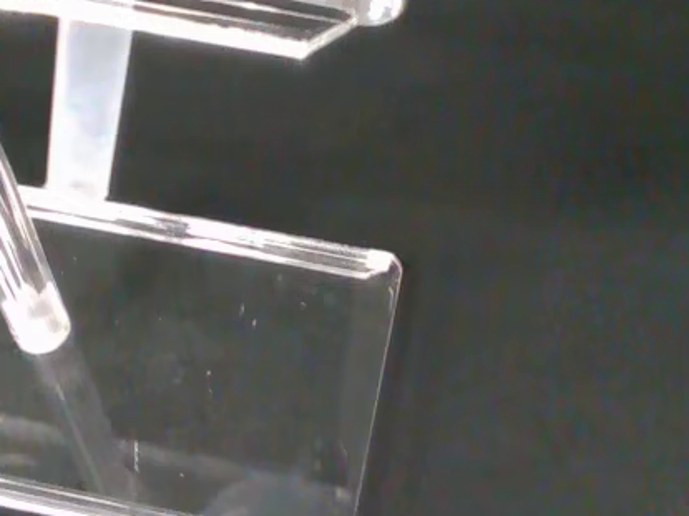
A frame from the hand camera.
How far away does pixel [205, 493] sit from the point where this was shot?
0.274 m

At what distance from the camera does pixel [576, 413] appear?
0.293 m

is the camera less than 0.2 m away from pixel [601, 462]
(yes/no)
no

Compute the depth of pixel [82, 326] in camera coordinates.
0.301 m

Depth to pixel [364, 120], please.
0.352 m

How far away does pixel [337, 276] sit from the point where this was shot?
0.314 m

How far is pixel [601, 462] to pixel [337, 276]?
0.093 m

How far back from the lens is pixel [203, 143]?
0.344 m

